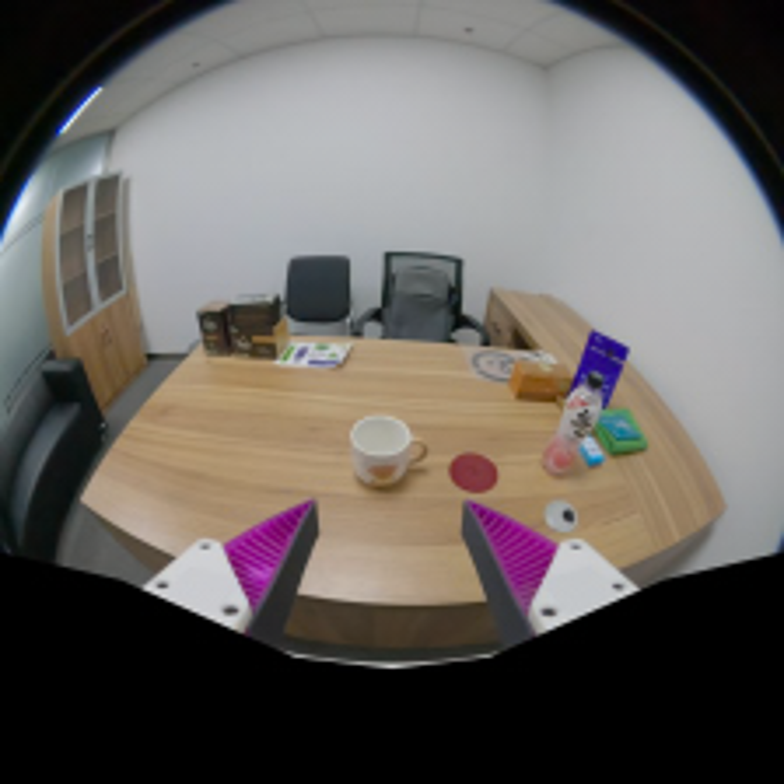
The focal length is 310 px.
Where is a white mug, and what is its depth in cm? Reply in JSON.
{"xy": [383, 456], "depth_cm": 42.9}
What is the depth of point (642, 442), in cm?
54.3
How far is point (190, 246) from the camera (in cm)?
162.7
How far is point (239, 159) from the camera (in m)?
1.325
